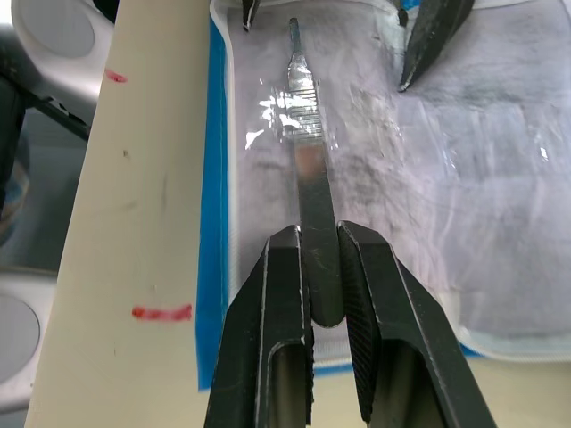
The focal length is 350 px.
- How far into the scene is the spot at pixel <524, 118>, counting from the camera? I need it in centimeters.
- Approx. 15.7 centimeters.
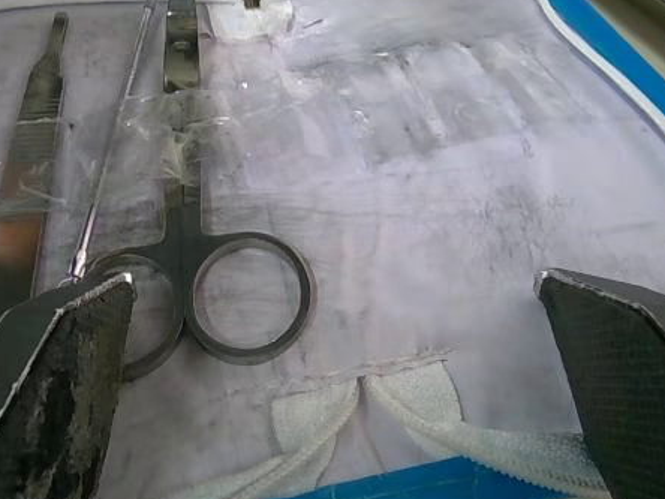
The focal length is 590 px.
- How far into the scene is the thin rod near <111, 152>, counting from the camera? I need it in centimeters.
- Approx. 12.8 centimeters.
